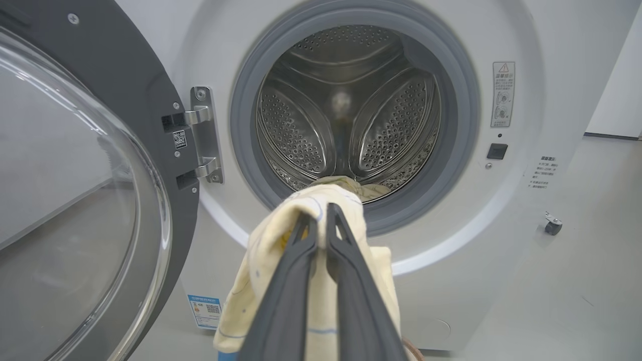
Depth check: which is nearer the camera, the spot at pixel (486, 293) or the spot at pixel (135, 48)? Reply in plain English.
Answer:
Going with the spot at pixel (135, 48).
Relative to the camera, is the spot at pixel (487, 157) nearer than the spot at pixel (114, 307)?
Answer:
no
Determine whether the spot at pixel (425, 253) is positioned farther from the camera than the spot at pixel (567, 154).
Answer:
yes
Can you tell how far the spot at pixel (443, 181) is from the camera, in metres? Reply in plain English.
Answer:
The spot at pixel (443, 181) sits about 0.35 m away.
